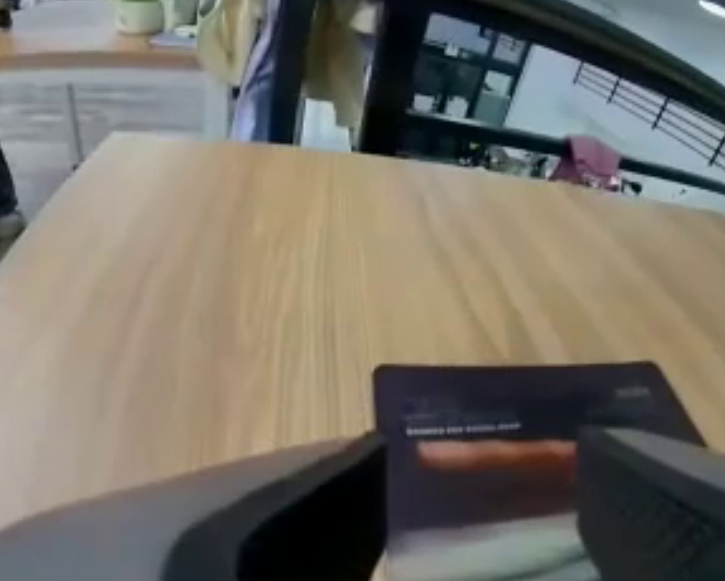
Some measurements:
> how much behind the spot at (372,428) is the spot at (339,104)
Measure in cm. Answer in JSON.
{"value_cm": 41.7}
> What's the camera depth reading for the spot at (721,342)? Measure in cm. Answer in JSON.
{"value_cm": 28.2}
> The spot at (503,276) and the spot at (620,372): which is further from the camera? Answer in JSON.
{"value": "spot at (503,276)"}
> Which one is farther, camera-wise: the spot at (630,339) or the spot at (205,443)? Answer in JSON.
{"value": "spot at (630,339)"}
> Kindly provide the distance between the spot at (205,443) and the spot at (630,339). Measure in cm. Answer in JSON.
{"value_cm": 32.1}
